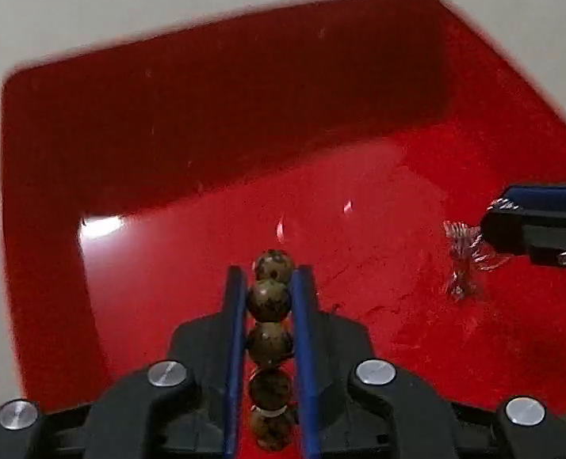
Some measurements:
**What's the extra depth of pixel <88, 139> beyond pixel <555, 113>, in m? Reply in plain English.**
The depth of pixel <88, 139> minus the depth of pixel <555, 113> comes out to 0.037 meters.

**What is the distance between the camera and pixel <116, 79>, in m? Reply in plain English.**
Looking through the camera, pixel <116, 79> is about 0.229 meters away.

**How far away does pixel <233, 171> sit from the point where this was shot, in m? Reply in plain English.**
In camera coordinates, pixel <233, 171> has a depth of 0.260 meters.

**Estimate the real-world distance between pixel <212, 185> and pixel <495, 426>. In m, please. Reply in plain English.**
Between pixel <212, 185> and pixel <495, 426>, the distance is 0.206 meters.

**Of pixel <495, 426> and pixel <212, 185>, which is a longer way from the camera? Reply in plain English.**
Of pixel <495, 426> and pixel <212, 185>, the one sitting further away is pixel <212, 185>.

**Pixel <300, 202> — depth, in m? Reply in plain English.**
The distance from the camera to pixel <300, 202> comes out to 0.253 meters.

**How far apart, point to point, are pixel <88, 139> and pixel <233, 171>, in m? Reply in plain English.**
The straight-line distance between pixel <88, 139> and pixel <233, 171> is 0.082 meters.

